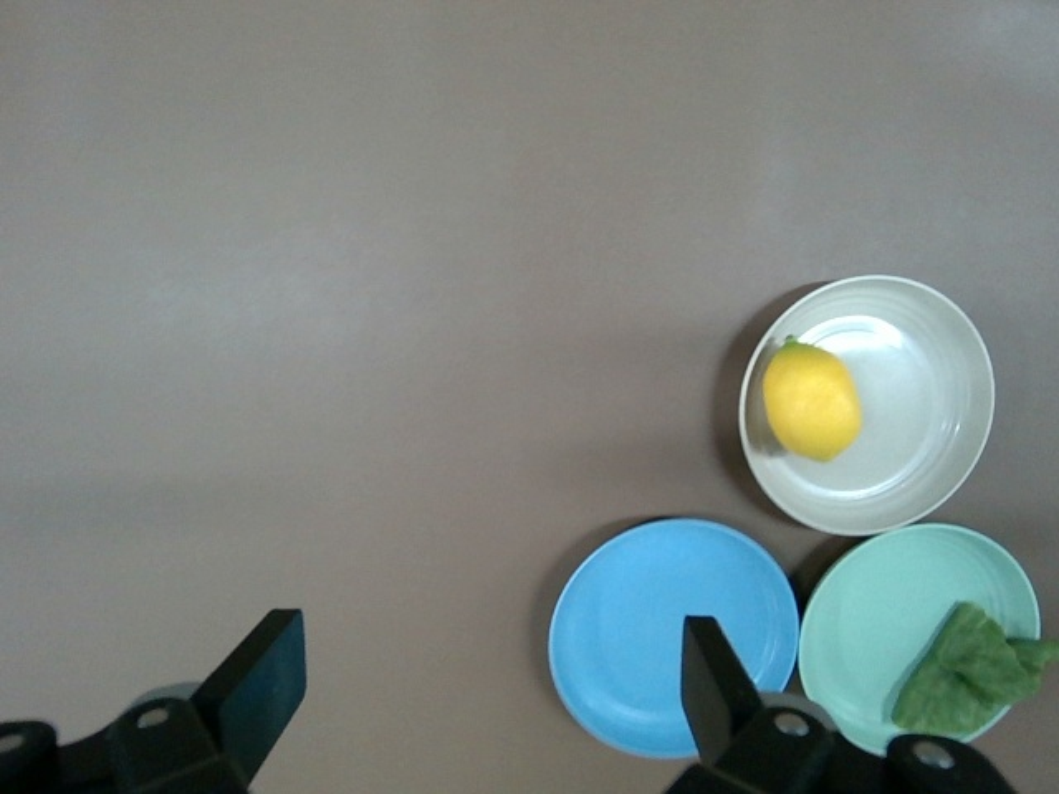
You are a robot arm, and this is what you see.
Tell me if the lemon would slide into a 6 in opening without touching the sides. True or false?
True
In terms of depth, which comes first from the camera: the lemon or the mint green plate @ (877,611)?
The lemon
